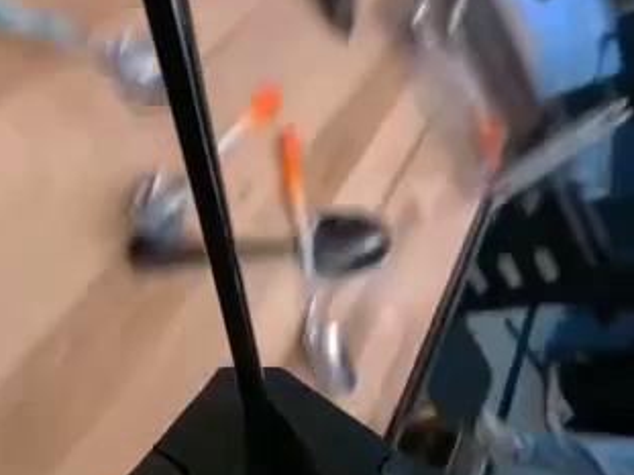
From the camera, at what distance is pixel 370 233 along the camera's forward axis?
0.45 meters

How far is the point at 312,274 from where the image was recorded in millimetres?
435

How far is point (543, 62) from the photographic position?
0.73 m

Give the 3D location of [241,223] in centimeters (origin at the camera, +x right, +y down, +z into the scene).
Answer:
(-4.6, -0.8, 39.1)

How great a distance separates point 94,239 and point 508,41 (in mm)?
531

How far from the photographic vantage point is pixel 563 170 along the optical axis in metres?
0.70

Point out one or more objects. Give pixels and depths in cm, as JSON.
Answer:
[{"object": "dark-handled spoon", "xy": [351, 243], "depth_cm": 43.7}]

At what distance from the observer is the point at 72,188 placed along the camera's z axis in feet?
0.99

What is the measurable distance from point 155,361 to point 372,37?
347 mm

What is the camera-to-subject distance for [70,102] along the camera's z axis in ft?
1.02

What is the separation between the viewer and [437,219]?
1.930 ft

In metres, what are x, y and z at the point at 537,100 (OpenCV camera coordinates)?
(0.215, -0.135, 0.725)

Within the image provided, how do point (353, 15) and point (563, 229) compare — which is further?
point (563, 229)

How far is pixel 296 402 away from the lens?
9.0 cm

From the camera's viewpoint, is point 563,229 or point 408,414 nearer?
point 408,414

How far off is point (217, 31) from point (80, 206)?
16.0cm

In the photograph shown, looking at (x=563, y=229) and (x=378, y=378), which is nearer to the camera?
(x=378, y=378)

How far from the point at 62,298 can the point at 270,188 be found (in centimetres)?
16.9
